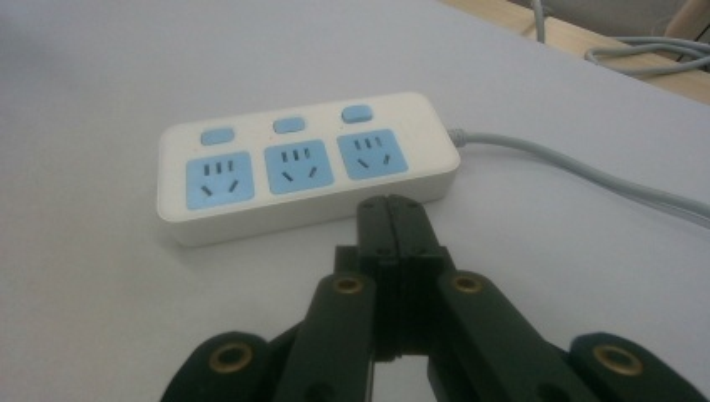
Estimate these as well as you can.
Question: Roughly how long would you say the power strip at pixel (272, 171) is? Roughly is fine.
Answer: 17 cm

